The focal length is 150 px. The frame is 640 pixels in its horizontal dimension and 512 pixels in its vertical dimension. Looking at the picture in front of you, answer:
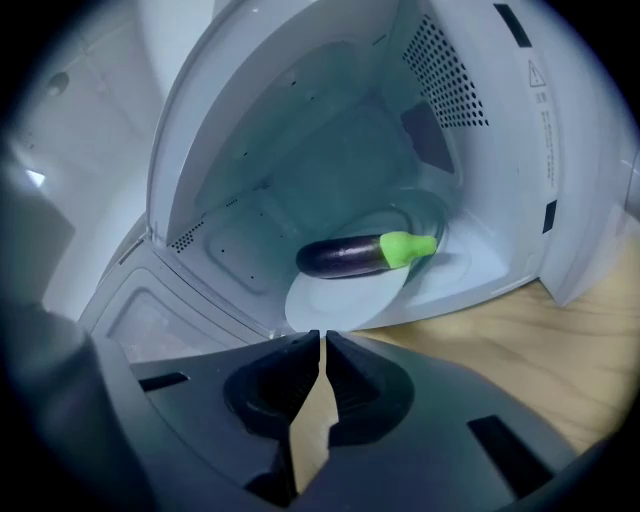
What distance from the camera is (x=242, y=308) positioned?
0.644ft

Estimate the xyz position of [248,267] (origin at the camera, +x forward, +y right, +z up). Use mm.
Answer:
(226, -118, -19)

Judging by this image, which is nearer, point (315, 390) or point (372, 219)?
point (315, 390)

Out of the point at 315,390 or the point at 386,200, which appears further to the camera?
the point at 386,200

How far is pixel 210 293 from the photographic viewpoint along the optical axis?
0.17 meters

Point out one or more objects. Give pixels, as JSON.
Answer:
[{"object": "microwave", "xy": [301, 151]}, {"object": "plate", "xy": [335, 301]}, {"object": "eggplant", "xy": [352, 255]}]

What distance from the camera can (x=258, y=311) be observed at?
212 mm

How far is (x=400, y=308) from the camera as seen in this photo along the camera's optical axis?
0.13m

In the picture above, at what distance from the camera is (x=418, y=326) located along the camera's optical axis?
12.7 cm

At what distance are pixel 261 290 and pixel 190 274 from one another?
106 mm

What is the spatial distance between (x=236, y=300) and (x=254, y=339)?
2.58 inches

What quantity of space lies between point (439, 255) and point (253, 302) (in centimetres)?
24.0

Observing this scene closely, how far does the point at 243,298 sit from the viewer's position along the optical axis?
0.658 ft

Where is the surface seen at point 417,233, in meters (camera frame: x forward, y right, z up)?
(0.150, 0.105, 0.024)

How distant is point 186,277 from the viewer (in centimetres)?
14.8

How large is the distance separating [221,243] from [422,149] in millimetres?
300

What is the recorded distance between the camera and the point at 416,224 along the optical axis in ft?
0.53

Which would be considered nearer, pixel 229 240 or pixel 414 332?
pixel 414 332
